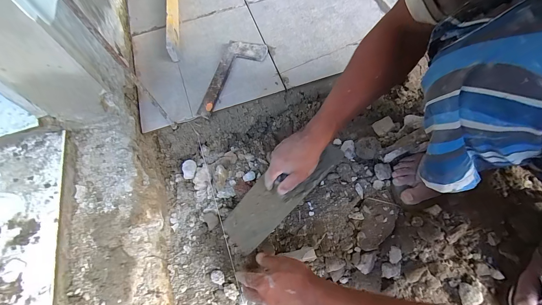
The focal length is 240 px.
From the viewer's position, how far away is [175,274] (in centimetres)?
50.5

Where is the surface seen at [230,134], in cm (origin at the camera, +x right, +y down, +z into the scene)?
(-10.7, -4.6, 62.9)

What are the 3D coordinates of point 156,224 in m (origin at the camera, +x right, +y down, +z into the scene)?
(-0.244, 0.154, 0.513)

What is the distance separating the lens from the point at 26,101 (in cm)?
47.0

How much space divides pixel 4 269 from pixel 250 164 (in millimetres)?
476

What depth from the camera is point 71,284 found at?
0.427 meters

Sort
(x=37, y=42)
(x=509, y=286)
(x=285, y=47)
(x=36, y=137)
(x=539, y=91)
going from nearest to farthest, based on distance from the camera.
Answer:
1. (x=539, y=91)
2. (x=37, y=42)
3. (x=509, y=286)
4. (x=36, y=137)
5. (x=285, y=47)

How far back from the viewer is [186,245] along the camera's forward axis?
21.33 inches

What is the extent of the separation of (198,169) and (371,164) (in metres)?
0.423

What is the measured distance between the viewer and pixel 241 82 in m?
0.662

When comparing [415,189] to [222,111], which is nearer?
[415,189]

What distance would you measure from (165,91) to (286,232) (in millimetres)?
500

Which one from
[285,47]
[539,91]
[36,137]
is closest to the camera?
[539,91]

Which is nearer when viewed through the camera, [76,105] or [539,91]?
[539,91]

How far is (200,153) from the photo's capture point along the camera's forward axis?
2.048ft

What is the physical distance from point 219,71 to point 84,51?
29.8 cm

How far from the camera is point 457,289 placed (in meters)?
0.478

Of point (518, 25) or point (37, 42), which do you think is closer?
point (518, 25)

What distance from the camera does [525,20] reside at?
180 millimetres

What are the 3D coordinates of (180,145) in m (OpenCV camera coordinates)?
(-0.232, -0.017, 0.619)

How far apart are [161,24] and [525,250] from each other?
3.718ft

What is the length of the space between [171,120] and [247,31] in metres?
0.370

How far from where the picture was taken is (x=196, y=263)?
0.527 metres
